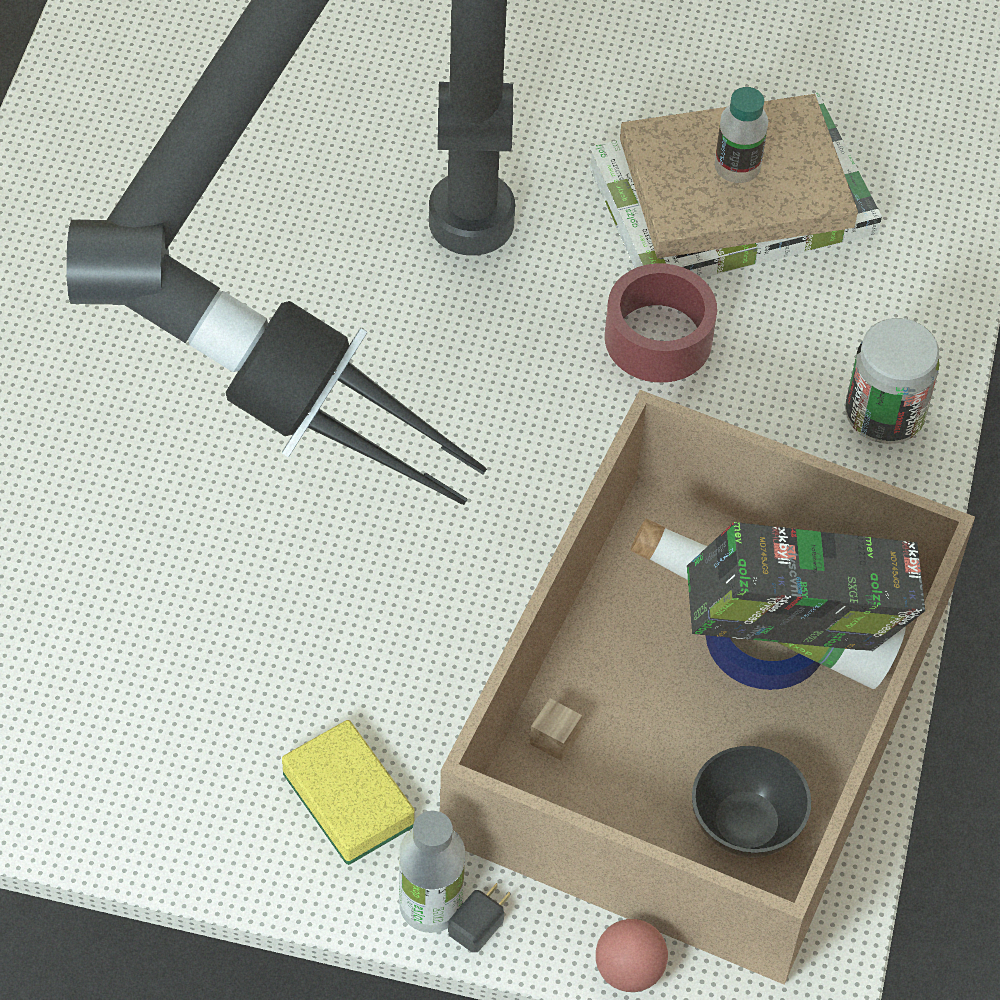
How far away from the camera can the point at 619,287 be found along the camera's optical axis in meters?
2.586

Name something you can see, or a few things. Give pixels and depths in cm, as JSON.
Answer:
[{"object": "block", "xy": [555, 729], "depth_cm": 235.3}, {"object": "box", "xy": [804, 587], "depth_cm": 224.2}]

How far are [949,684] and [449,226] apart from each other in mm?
859

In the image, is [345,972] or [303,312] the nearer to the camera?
[303,312]

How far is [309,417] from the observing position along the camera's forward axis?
6.737 feet

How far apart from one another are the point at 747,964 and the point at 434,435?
1.713ft

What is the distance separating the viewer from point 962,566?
321.9 centimetres

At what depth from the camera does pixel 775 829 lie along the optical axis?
7.670ft

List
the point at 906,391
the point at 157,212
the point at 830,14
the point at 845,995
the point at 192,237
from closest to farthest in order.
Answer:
the point at 157,212 → the point at 845,995 → the point at 906,391 → the point at 192,237 → the point at 830,14

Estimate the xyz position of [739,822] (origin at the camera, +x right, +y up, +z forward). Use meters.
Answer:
(0.194, -0.262, 2.341)

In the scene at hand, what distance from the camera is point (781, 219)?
263.0 centimetres

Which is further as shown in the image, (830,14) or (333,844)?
(830,14)

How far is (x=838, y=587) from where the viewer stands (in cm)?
225.4

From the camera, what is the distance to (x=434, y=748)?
7.801ft

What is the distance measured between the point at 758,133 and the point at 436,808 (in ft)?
2.281

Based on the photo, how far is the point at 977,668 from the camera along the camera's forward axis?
10.326 ft

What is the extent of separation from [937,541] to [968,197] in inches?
17.79

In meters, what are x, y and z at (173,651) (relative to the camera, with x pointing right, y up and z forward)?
(-0.274, -0.127, 2.421)
